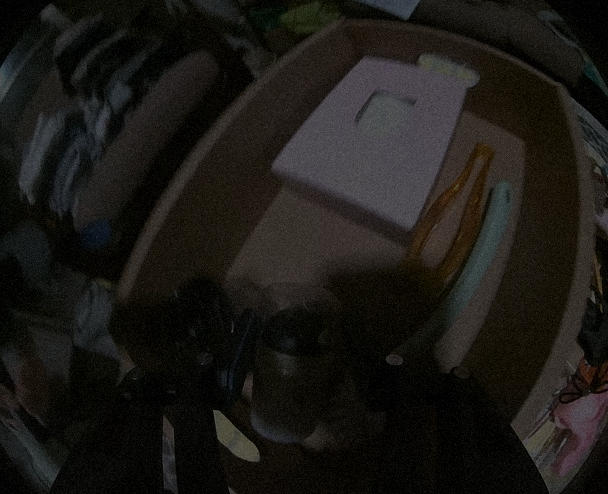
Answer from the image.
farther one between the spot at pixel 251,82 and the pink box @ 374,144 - the spot at pixel 251,82
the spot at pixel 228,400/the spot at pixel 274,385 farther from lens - the spot at pixel 274,385
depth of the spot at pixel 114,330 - 0.134 meters
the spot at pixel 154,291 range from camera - 0.155 meters
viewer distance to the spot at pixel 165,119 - 0.508 meters
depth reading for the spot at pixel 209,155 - 0.143 meters
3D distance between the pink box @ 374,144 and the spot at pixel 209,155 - 0.116 meters
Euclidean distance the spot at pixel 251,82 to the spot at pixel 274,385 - 0.890 meters
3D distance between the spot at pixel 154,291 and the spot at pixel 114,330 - 0.050 meters
